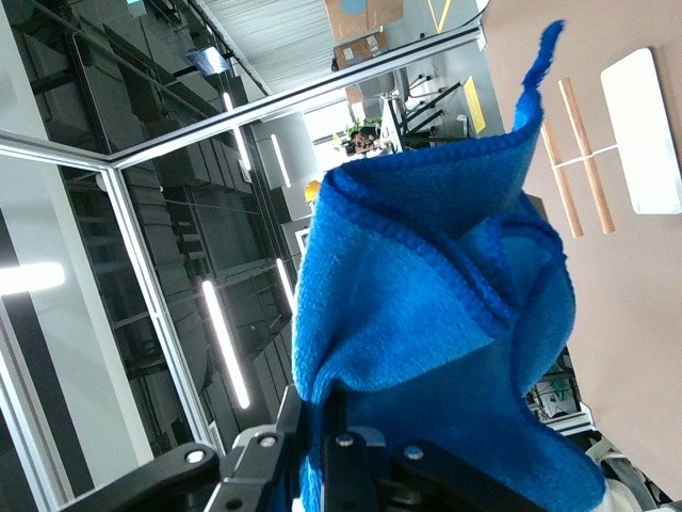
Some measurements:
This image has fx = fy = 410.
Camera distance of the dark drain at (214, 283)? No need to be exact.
Not in this picture

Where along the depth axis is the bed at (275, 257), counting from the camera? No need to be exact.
Not in this picture

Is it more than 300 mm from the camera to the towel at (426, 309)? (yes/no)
No

